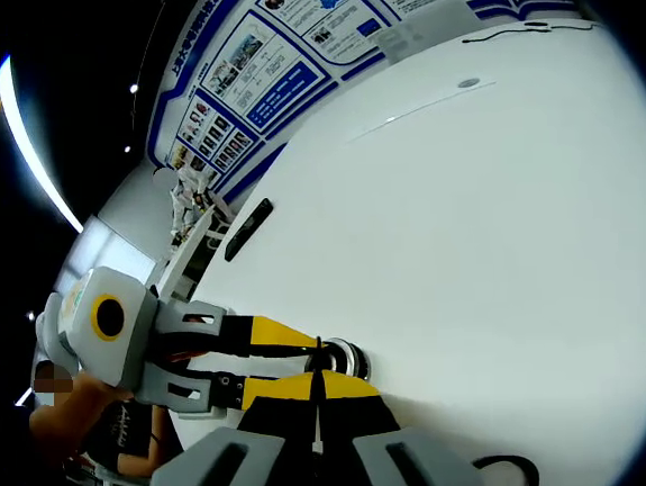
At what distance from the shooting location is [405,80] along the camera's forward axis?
461mm

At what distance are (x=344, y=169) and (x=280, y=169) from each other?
0.38 meters

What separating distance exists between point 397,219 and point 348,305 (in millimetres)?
85

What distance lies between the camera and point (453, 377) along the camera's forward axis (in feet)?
0.31

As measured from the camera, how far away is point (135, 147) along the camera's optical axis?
307.4 centimetres

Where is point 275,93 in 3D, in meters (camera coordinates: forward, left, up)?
(2.051, 0.466, 1.526)

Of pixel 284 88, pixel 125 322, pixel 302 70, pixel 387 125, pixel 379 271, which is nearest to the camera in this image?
pixel 125 322

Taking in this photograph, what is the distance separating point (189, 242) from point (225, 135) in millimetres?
1660

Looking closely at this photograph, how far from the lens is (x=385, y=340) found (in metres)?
0.14

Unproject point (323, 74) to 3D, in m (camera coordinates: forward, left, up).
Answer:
(1.788, -0.009, 1.546)

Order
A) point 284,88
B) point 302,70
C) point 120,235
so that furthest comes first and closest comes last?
point 120,235, point 284,88, point 302,70

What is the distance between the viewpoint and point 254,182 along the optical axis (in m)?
3.26

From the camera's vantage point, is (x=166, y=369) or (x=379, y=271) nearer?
(x=166, y=369)

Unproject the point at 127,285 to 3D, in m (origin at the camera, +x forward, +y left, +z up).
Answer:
(0.114, 0.126, -0.025)

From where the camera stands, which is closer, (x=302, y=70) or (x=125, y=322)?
(x=125, y=322)

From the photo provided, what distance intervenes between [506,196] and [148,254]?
4.42 m

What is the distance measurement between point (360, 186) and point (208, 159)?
347.3cm

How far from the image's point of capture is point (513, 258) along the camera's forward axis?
106 millimetres

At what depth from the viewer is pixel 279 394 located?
7.4 cm

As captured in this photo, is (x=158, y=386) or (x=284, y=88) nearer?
(x=158, y=386)

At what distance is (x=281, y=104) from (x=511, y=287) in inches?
101.30

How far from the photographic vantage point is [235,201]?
149.04 inches

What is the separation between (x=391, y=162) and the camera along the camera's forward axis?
0.27m
